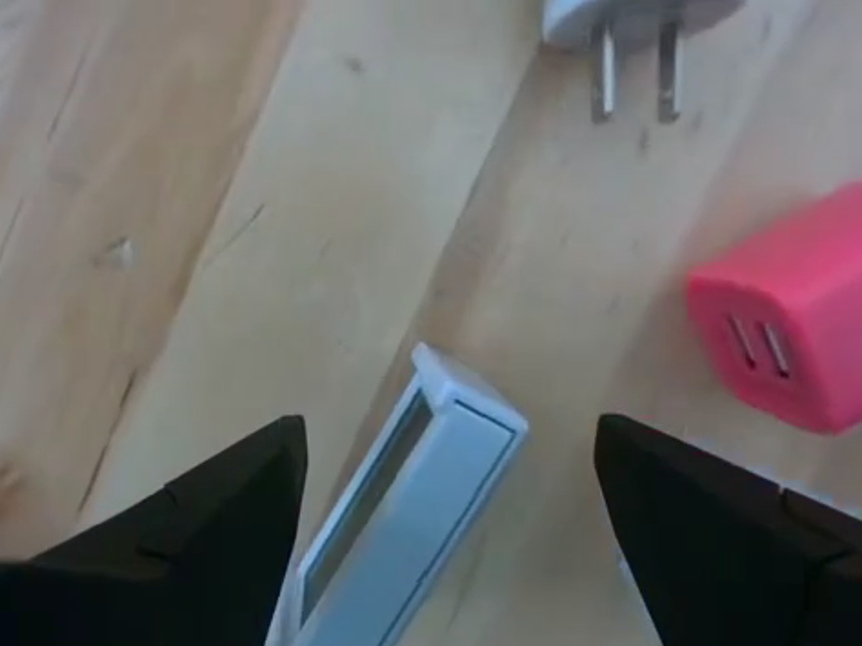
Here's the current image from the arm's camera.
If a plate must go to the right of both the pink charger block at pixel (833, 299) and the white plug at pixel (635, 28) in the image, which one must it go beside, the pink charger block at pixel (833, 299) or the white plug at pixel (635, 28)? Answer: The pink charger block
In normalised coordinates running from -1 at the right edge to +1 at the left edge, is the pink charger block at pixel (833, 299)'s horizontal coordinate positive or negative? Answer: Negative
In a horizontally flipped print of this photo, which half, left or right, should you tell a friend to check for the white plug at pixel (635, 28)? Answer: Left
